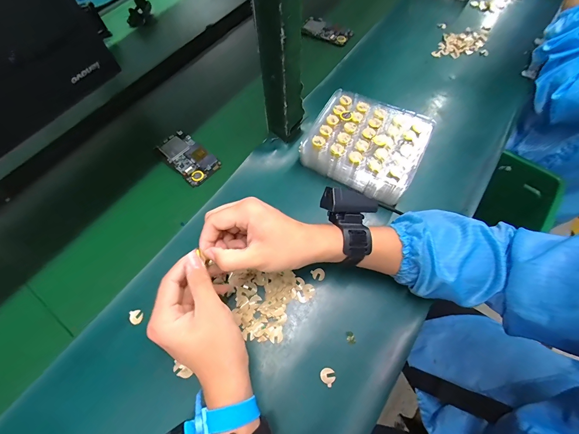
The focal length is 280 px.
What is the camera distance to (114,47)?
2.231ft

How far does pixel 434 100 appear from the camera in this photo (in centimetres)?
55.0

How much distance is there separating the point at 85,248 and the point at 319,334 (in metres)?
0.481

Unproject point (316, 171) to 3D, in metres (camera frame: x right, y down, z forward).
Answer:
(0.045, -0.077, 0.471)

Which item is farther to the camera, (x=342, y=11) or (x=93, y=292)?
(x=342, y=11)

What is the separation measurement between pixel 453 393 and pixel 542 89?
0.570 m

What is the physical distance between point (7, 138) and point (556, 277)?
0.692 metres

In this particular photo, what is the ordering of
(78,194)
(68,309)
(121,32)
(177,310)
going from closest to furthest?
(177,310) → (68,309) → (78,194) → (121,32)

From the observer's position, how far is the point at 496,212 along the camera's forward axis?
0.764m

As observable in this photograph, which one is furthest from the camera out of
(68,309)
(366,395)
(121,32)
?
(121,32)

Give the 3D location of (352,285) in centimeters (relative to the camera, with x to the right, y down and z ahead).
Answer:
(8.7, 9.4, 38.6)

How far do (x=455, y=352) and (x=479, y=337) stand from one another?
0.046m

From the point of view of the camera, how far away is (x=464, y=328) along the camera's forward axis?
49.0cm

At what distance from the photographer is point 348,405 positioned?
32.6cm

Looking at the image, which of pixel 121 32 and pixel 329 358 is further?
pixel 121 32

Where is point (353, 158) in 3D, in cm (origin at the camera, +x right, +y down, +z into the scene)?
(9.5, -8.7, 42.0)

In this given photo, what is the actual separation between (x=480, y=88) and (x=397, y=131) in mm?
421

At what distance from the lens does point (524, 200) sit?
694mm

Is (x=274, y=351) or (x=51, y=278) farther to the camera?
(x=51, y=278)

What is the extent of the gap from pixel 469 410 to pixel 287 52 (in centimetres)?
56.1

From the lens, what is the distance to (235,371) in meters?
0.270

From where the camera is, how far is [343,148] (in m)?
0.428

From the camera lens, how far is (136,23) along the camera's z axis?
67.6 cm
